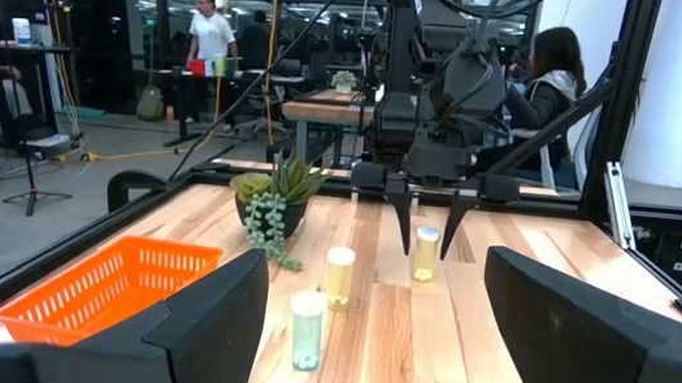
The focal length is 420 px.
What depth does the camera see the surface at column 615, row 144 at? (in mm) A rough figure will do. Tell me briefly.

696 mm, roughly.

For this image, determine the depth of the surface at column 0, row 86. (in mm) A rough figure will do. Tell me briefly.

3017 mm from the camera.

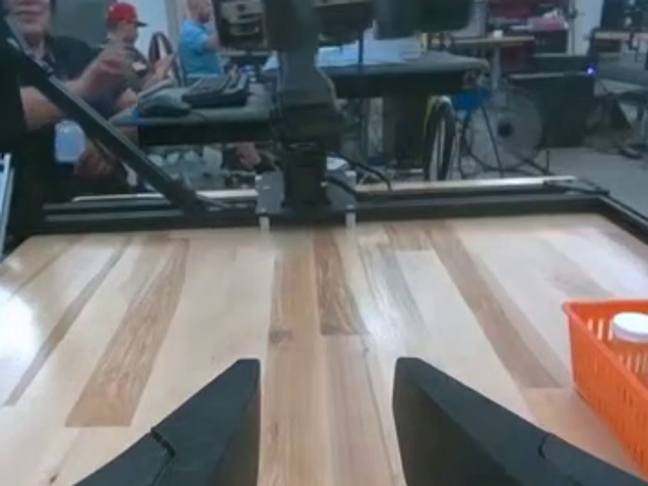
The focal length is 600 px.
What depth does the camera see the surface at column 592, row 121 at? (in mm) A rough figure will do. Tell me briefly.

3846 mm, roughly.

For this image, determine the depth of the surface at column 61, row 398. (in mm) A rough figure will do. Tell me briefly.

406 mm from the camera.

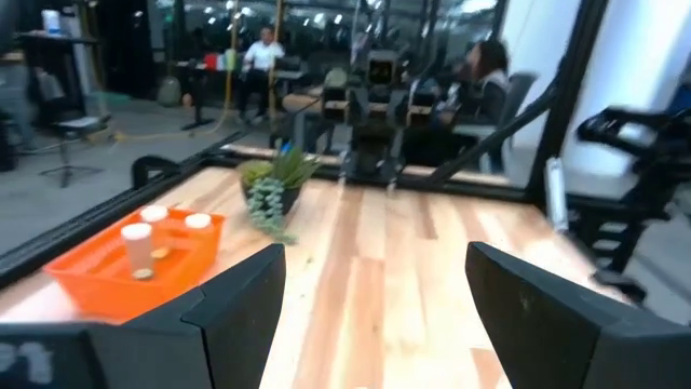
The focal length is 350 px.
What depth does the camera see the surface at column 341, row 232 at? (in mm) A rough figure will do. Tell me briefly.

560 mm, roughly.

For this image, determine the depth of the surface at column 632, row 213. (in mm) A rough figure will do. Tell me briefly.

740 mm from the camera.

